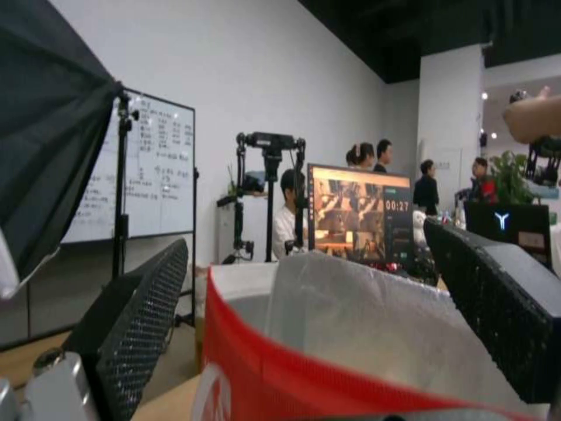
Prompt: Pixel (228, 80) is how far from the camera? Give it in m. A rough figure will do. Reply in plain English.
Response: From where the picture was taken, pixel (228, 80) is about 2.88 m away.

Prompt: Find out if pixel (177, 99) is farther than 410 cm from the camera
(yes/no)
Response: no

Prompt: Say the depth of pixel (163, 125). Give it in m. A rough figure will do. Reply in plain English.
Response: Relative to the camera, pixel (163, 125) sits at a depth of 2.43 m.

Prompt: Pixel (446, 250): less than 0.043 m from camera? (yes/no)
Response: no

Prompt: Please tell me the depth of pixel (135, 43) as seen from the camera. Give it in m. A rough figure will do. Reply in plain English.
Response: From the viewpoint of this photo, pixel (135, 43) is 2.22 m away.

